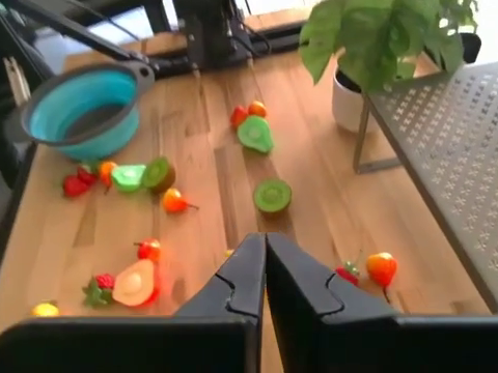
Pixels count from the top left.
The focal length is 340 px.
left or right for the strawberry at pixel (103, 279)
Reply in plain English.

To grasp the strawberry at pixel (103, 279), the jaws have to slide left.

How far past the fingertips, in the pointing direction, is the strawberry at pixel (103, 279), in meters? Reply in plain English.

The along-axis distance from the fingertips to the strawberry at pixel (103, 279) works out to 0.236 m.

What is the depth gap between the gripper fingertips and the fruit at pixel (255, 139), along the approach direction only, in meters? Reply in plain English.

The fruit at pixel (255, 139) lies ahead of the gripper tips, along the gripper axis, by 0.406 m.

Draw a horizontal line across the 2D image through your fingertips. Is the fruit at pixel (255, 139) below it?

No.

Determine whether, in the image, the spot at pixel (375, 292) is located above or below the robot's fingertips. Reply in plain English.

The spot at pixel (375, 292) appears below the robot's fingertips in the image.

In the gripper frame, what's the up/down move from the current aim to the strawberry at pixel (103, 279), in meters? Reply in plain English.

Looking through the wrist camera, the vertical separation between the gripper's forward line and the strawberry at pixel (103, 279) is 0.186 m down.

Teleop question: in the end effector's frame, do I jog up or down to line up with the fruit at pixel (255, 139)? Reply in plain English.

For pointing at the fruit at pixel (255, 139), the required vertical shift in gripper coordinates is down.

